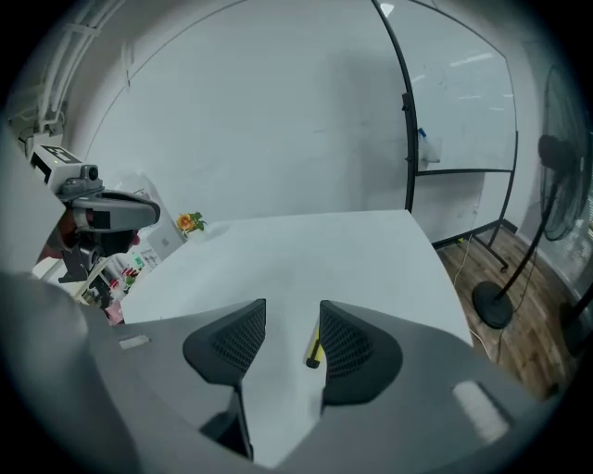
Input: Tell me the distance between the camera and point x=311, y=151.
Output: 0.681 m
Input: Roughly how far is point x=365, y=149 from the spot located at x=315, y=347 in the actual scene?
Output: 0.868 m
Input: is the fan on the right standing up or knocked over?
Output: Standing upright
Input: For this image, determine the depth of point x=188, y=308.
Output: 0.255 m
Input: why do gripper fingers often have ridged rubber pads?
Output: The ridges and rubber add friction so objects don't slip.
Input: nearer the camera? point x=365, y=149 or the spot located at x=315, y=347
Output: the spot located at x=315, y=347
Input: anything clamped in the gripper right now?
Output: No, nothing clamped
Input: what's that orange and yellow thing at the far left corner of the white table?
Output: Flowers
